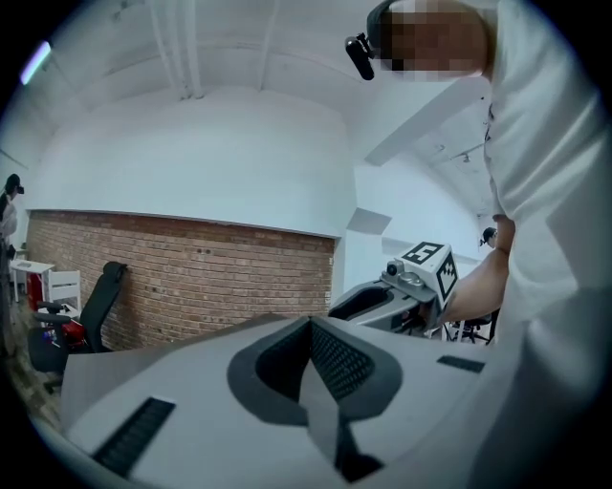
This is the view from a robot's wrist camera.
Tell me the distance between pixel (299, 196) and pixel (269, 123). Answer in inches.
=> 33 inches
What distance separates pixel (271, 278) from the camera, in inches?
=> 45 inches
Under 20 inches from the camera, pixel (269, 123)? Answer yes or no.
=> no
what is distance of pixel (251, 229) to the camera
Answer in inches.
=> 44 inches
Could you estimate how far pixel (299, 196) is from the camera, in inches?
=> 45 inches
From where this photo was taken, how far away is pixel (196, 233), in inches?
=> 39 inches
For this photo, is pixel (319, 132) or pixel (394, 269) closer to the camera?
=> pixel (394, 269)
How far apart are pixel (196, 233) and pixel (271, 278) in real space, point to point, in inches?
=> 28 inches
